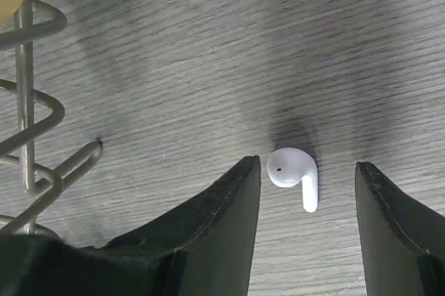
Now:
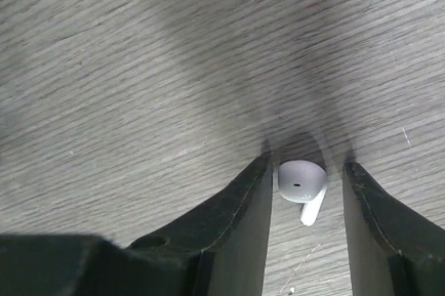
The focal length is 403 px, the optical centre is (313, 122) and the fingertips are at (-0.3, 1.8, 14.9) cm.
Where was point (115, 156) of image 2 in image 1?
[200, 164]
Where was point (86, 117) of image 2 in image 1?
[183, 128]
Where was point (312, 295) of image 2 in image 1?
out of view
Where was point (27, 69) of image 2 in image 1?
[144, 81]
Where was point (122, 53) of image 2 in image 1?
[226, 79]
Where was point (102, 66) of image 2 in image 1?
[206, 87]
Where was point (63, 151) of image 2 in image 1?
[157, 153]
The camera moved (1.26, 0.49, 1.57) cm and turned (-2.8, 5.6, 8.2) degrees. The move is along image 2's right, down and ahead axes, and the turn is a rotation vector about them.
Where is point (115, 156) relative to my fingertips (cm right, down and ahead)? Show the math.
Same point in image 1: (200, 164)
Lens distortion: small
With the camera's turn undone = (200, 164) rotated by (2.8, -5.6, -8.2) degrees = (163, 164)
Disparity in x = 163 - 115 = 48 px
Pixels from centre = 163 - 313 = -150 px
Depth = (focal length · move right - pixels from centre · move ahead) / disparity = (403 · 1.26 - (-150) · 1.57) / 48 = (507.78 - (-235.5)) / 48 = 743.28 / 48 = 15.5 cm
Right of the camera = (x - centre x) · depth / focal length = (115 - 313) · 15.5 / 403 = -7.6 cm
Down from the camera = (y - centre y) · depth / focal length = (156 - 122) · 15.5 / 403 = 1.3 cm
From the fingertips = (right, down, depth) - fingertips = (-7.6, 1.3, 15.5) - (-0.3, 1.8, 14.9) = (-7.3, -0.5, 0.6) cm
Is that point where the fingertips would close? no
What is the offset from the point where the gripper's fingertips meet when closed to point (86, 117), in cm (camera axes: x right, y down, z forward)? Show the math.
Same point in image 1: (183, 128)
Lens distortion: small
With the camera's turn undone = (183, 128) rotated by (2.8, -5.6, -8.2) degrees = (139, 130)
Disparity in x = 139 - 86 = 53 px
Pixels from centre = 139 - 313 = -174 px
Depth = (focal length · move right - pixels from centre · move ahead) / disparity = (403 · 1.26 - (-174) · 1.57) / 53 = (507.78 - (-273.18)) / 53 = 780.96 / 53 = 14.7 cm
Right of the camera = (x - centre x) · depth / focal length = (86 - 313) · 14.7 / 403 = -8.3 cm
Down from the camera = (y - centre y) · depth / focal length = (117 - 122) · 14.7 / 403 = -0.2 cm
From the fingertips = (right, down, depth) - fingertips = (-8.3, -0.2, 14.7) - (-0.3, 1.8, 14.9) = (-8.0, -2.0, -0.2) cm
Is that point where the fingertips would close? no
